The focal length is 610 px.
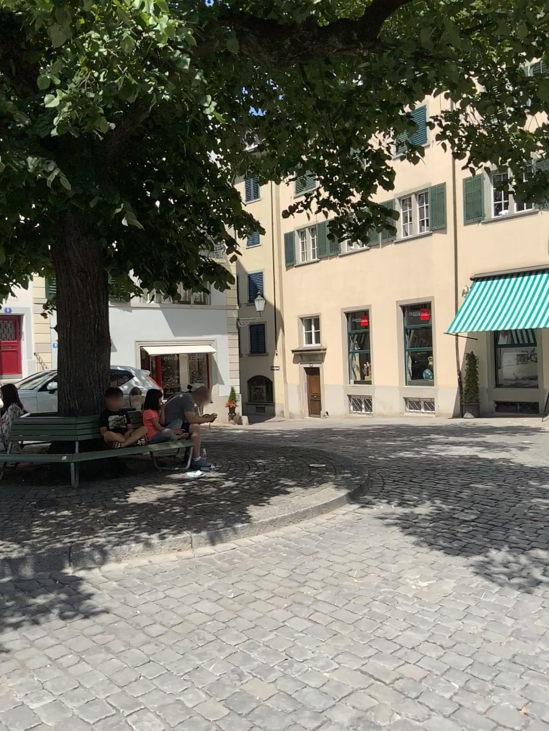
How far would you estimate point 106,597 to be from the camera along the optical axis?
11.9 ft

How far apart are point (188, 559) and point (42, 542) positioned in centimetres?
122

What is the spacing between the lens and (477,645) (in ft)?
9.80

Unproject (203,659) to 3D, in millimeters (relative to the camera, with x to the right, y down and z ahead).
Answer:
(-343, 1403, 2885)

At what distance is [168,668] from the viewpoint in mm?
2818

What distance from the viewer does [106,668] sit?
2834mm

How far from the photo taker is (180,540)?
4543mm

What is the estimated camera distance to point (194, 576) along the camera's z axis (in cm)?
385

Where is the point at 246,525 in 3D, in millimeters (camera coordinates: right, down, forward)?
(-238, 1299, 4883)

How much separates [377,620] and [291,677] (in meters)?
0.70

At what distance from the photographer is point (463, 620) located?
3.23m

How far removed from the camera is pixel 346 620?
325 centimetres

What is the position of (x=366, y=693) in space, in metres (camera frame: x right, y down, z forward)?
(0.39, 1.42, 2.61)

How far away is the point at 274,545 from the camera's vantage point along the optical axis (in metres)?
4.39
